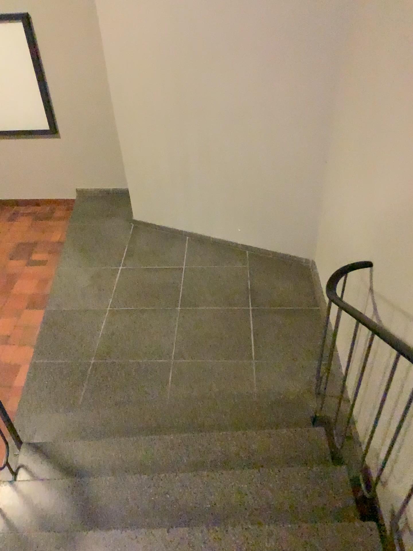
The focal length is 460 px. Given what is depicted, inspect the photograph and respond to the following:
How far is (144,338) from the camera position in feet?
11.3

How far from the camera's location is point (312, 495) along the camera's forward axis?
2.00m

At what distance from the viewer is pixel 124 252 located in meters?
4.32

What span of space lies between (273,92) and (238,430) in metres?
2.33

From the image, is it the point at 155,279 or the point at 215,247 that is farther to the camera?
the point at 215,247

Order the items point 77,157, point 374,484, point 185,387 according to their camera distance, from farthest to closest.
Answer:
point 77,157, point 185,387, point 374,484

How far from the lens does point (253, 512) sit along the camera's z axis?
1.88m

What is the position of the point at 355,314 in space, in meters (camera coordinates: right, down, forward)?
(0.72, 0.22, 2.22)

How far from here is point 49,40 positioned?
4.25 metres

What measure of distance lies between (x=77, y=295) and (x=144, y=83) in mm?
1820

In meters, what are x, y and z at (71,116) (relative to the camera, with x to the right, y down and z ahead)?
(-1.38, -1.57, 4.70)

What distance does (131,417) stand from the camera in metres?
2.75

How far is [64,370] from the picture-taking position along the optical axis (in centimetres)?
324

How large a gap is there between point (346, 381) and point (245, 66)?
2276 mm

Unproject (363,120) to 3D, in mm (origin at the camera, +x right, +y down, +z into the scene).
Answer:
(860, -811, 2488)

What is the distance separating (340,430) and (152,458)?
113cm

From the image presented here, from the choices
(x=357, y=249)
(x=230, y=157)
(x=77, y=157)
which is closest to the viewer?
(x=357, y=249)

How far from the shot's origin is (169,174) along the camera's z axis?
13.6 feet

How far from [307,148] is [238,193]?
0.75 meters

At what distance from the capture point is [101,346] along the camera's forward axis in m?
3.41

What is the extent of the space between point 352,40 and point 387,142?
0.91 meters

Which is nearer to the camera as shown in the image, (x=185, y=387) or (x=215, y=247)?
(x=185, y=387)

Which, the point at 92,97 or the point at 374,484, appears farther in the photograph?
the point at 92,97
